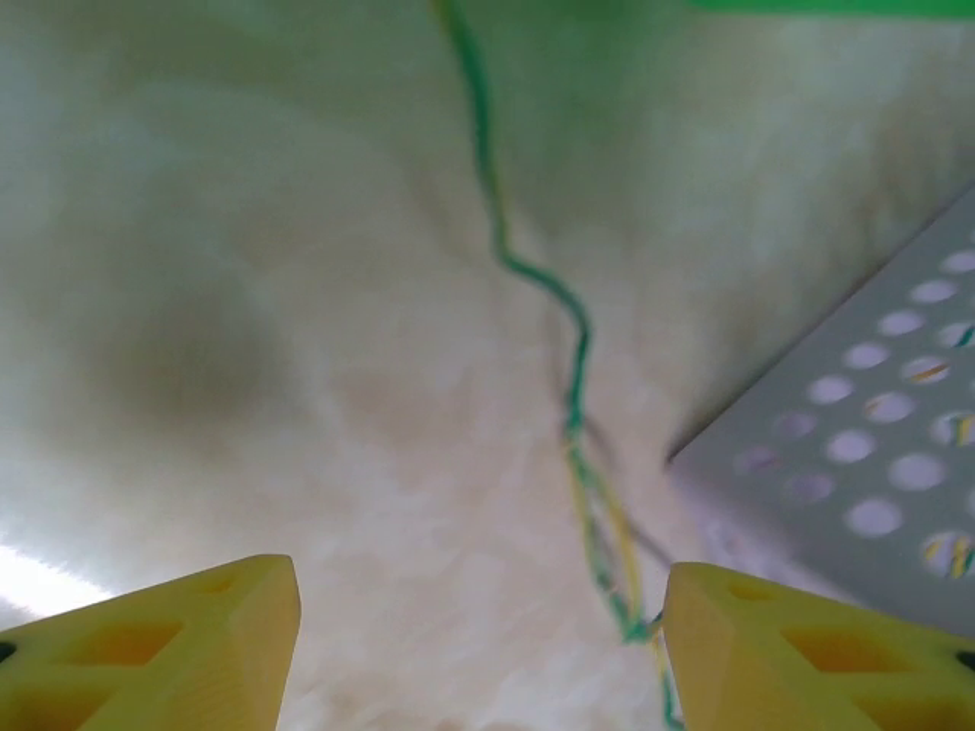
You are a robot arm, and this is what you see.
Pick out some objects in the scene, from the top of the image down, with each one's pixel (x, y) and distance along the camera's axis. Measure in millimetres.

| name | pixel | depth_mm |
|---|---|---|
| gray perforated basket | [846, 471] | 132 |
| green and yellow wire | [617, 577] | 176 |

